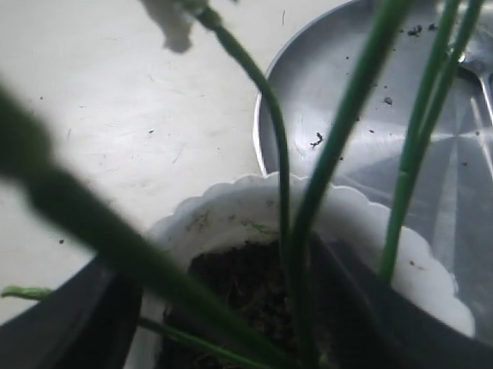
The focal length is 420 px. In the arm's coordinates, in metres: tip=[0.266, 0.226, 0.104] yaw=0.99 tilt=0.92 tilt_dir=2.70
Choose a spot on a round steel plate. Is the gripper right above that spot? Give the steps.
Round steel plate: pixel (341, 91)
Going straight down, the gripper lands at: (261, 328)
Offset right in the image ≈ 0.061 m
Offset up in the image ≈ 0.156 m
Image right, in the arm's axes = (cos(yaw), sin(yaw)) = (cos(0.99), sin(0.99)) = (0.549, 0.836)
Image up, in the arm's axes = (-sin(yaw), cos(yaw)) = (-0.836, 0.549)
Move = offset right × image right + offset up × image up = 0.061 × (0.549, 0.836) + 0.156 × (-0.836, 0.549) = (-0.097, 0.137) m
Target = tip + move = (0.266, 0.226) + (-0.097, 0.137) = (0.169, 0.363) m
Distance to move = √((-0.097)² + 0.137²) = 0.168 m
Lined up (within 0.02 m)? 0.168 ≥ 0.02, so no
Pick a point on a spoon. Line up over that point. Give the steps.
Spoon: pixel (487, 75)
Going straight down, the gripper lands at: (261, 328)
Offset right in the image ≈ 0.158 m
Offset up in the image ≈ 0.160 m
Image right, in the arm's axes = (cos(yaw), sin(yaw)) = (cos(0.99), sin(0.99)) = (0.549, 0.836)
Image up, in the arm's axes = (-sin(yaw), cos(yaw)) = (-0.836, 0.549)
Move = offset right × image right + offset up × image up = 0.158 × (0.549, 0.836) + 0.160 × (-0.836, 0.549) = (-0.047, 0.220) m
Target = tip + move = (0.266, 0.226) + (-0.047, 0.220) = (0.219, 0.446) m
Distance to move = √((-0.047)² + 0.220²) = 0.225 m
Lined up to begin with (within 0.02 m)? 0.225 ≥ 0.02, so no
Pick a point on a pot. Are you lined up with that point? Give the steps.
Pot: pixel (238, 203)
Going straight down, the gripper lands at: (261, 328)
Offset right in the image ≈ -0.003 m
Offset up in the image ≈ 0.039 m
Image right, in the arm's axes = (cos(yaw), sin(yaw)) = (cos(0.99), sin(0.99)) = (0.549, 0.836)
Image up, in the arm's axes = (-sin(yaw), cos(yaw)) = (-0.836, 0.549)
Move = offset right × image right + offset up × image up = -0.003 × (0.549, 0.836) + 0.039 × (-0.836, 0.549) = (-0.034, 0.019) m
Target = tip + move = (0.266, 0.226) + (-0.034, 0.019) = (0.232, 0.245) m
Distance to move = √((-0.034)² + 0.019²) = 0.039 m
Lined up (within 0.02 m)? 0.039 ≥ 0.02, so no
